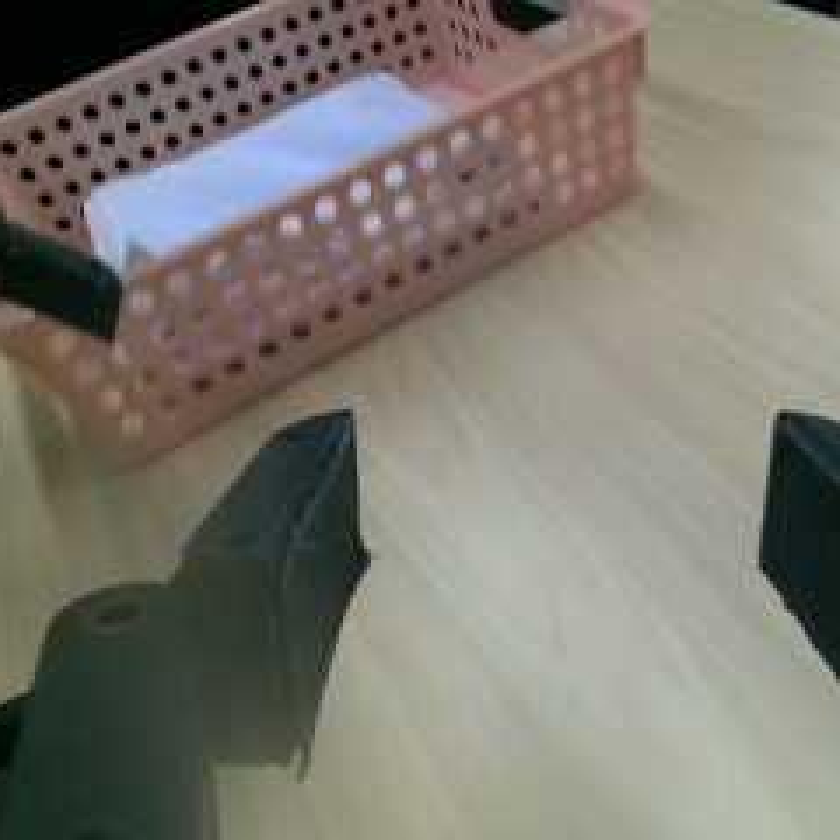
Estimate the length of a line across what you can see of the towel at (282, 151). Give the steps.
Real size ≈ 18.9 cm
Edge pixels: (91, 238), (416, 91)
Apparent size = √((416 − 91)² + (238 − 91)²) = 357 px
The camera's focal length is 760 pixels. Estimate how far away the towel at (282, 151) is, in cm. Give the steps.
Distance = focal length × real size ÷ apparent size = 760 × 18.9 ÷ 357 = 40.2 cm
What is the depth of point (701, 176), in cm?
37.4
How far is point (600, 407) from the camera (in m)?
0.289
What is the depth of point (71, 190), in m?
0.423
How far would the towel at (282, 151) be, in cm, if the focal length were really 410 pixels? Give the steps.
Distance = focal length × real size ÷ apparent size = 410 × 18.9 ÷ 357 = 21.7 cm
